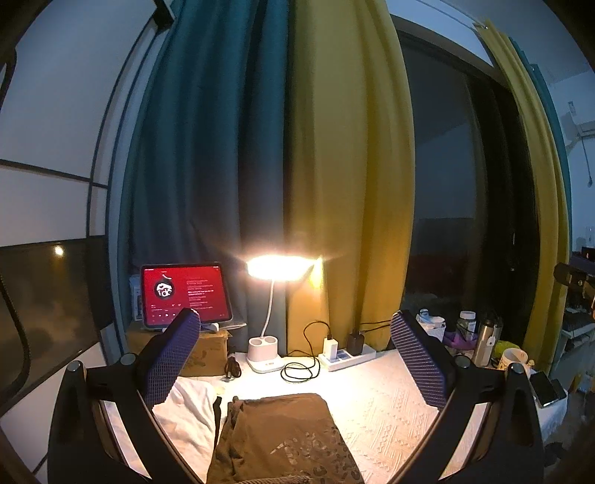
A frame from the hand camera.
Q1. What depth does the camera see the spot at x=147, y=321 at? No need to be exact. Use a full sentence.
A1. From where the picture was taken, the spot at x=147, y=321 is about 442mm away.

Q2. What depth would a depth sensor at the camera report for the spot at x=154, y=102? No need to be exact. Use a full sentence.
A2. In this image, the depth of the spot at x=154, y=102 is roughly 473mm.

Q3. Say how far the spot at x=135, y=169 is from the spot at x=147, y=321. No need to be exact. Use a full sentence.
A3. Taking depth into account, the spot at x=135, y=169 and the spot at x=147, y=321 are 397mm apart.

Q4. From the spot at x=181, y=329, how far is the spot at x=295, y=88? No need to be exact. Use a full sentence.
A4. The real-world distance between the spot at x=181, y=329 and the spot at x=295, y=88 is approximately 668mm.

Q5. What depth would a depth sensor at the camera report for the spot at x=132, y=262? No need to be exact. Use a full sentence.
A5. The scene depth at the spot at x=132, y=262 is 561mm.

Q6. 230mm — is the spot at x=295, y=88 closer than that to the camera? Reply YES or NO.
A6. NO.

